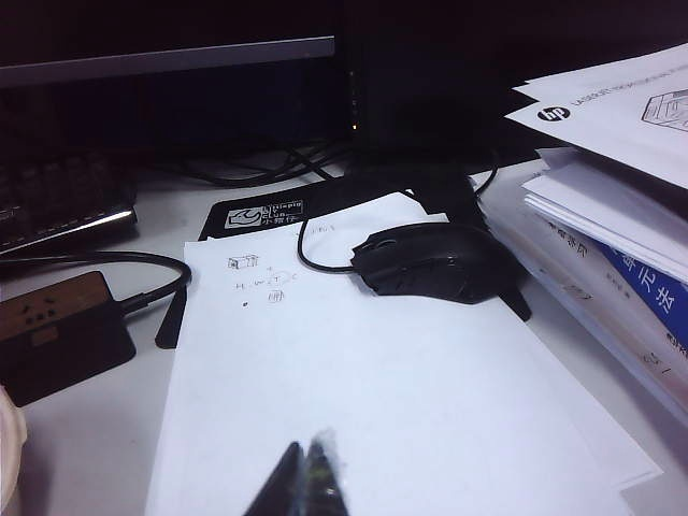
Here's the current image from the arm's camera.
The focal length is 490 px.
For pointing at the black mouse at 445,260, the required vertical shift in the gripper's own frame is down.
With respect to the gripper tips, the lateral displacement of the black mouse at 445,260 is 0.07m right.
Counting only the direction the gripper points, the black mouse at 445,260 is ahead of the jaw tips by 0.23m.
